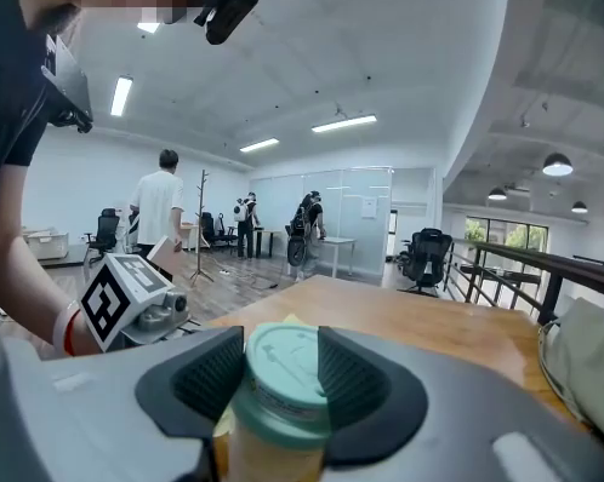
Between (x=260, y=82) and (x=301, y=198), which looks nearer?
(x=260, y=82)

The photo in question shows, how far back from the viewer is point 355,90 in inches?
115.88

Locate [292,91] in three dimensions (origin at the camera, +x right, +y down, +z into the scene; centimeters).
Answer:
(-11.0, -308.4, 313.5)

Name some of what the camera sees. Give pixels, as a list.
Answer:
- lid (286, 379)

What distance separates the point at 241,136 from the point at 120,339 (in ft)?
19.25

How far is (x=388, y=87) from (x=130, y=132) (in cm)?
536.4

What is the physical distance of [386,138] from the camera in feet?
11.85

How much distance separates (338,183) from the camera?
4239mm

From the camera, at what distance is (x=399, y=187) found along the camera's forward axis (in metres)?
4.29

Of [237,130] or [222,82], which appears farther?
[237,130]

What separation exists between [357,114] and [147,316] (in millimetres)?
4834

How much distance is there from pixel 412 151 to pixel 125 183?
626.5 centimetres

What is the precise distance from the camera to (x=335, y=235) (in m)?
4.32

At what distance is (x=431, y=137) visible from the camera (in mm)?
3120

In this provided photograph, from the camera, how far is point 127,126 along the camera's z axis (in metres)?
2.53

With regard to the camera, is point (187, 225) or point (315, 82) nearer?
point (315, 82)

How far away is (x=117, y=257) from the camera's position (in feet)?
0.41

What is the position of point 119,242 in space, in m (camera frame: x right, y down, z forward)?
(-3.731, 0.052, 2.696)
